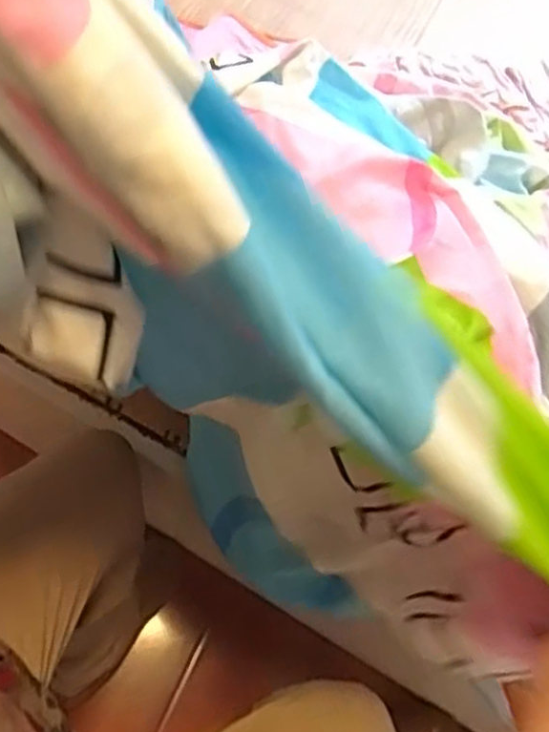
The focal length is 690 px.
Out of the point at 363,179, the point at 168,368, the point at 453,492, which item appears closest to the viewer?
the point at 453,492

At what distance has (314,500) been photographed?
635 millimetres

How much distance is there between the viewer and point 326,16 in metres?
0.990

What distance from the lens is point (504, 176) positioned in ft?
2.611

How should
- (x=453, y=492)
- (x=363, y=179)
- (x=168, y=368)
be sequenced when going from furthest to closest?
(x=363, y=179) > (x=168, y=368) > (x=453, y=492)

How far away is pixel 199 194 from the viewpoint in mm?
231

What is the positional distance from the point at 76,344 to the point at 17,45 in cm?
16.5

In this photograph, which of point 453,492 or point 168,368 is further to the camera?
point 168,368

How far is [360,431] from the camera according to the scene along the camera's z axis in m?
0.302

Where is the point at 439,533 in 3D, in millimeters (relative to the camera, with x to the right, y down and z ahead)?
(115, 115, 565)

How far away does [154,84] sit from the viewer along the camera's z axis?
211 mm

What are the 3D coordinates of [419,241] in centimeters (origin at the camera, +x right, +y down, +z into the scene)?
(11.8, -10.8, 59.2)

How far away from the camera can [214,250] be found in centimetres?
24.4

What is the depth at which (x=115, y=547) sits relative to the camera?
2.224 ft

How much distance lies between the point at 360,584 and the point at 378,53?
0.712 m

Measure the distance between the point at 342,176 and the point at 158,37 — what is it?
1.271 feet

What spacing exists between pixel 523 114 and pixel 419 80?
22.2 centimetres

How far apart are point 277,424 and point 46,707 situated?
0.887ft

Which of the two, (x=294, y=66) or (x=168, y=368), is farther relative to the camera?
(x=294, y=66)

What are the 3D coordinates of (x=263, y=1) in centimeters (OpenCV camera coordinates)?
(-1.3, -55.8, 98.1)

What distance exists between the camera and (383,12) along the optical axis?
3.291 feet
